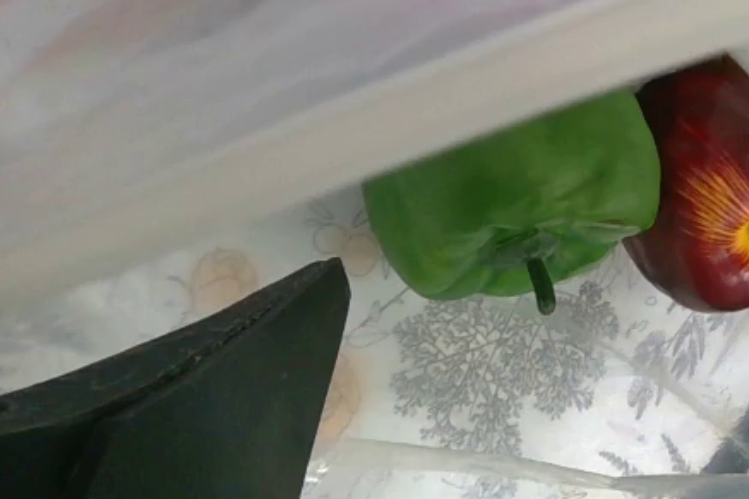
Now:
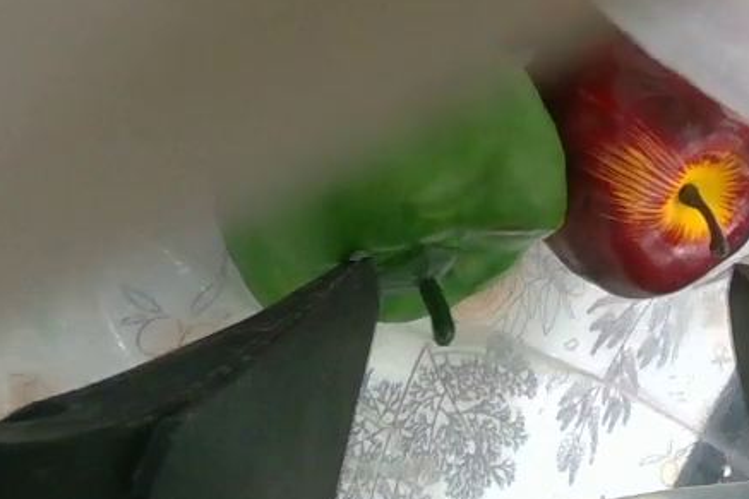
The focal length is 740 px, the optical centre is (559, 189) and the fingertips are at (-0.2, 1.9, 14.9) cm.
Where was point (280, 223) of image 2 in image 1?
[419, 189]
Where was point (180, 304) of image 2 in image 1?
[346, 217]
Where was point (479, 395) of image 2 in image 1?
[569, 330]
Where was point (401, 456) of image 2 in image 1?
[502, 368]
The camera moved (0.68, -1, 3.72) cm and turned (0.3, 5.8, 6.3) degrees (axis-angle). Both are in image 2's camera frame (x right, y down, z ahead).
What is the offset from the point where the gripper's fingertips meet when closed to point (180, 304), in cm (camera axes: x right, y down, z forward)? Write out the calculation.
In image 1: (346, 217)
Lens distortion: small
Without the rotation = (346, 217) rotated by (-0.3, -5.8, -6.3) degrees = (267, 250)
Parallax in x = 267 - 180 = 87 px
Pixels from centre = 267 - 559 = -292 px
Depth = (focal length * move right - pixels from centre * move ahead) / parallax = (740 * 0.68 - (-292) * 3.72) / 87 = (503.2 - (-1086.24)) / 87 = 1589.44 / 87 = 18.3 cm
Right of the camera = (x - centre x) * depth / focal length = (180 - 559) * 18.3 / 740 = -9.4 cm
Down from the camera = (y - centre y) * depth / focal length = (304 - 189) * 18.3 / 740 = 2.8 cm
Offset = (right, down, depth) - fingertips = (-9.4, 2.8, 18.3) - (-0.2, 1.9, 14.9) = (-9.2, 0.9, 3.4) cm
Between the fingers? no
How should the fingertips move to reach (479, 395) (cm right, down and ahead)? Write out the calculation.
In image 1: (569, 330)
Lens distortion: small
Without the rotation = (569, 330) rotated by (-0.3, -5.8, -6.3) degrees = (510, 337)
Parallax in y = 337 - 395 = -58 px
Pixels from centre = 337 - 189 = 148 px
Depth = (focal length * move down - pixels from centre * move ahead) / parallax = (740 * (-1) - 148 * 3.72) / (-58) = (-740 - 550.56) / (-58) = -1290.56 / (-58) = 22.3 cm
Right of the camera = (x - centre x) * depth / focal length = (479 - 559) * 22.3 / 740 = -2.4 cm
Down from the camera = (y - centre y) * depth / focal length = (395 - 189) * 22.3 / 740 = 6.2 cm
Offset = (right, down, depth) - fingertips = (-2.4, 6.2, 22.3) - (-0.2, 1.9, 14.9) = (-2.2, 4.3, 7.4) cm
Between the fingers? no
